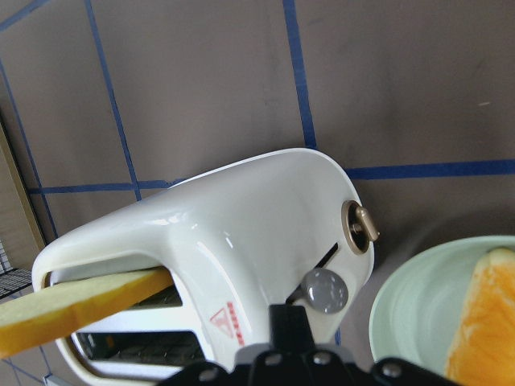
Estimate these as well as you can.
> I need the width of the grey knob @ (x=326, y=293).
0.024 metres.
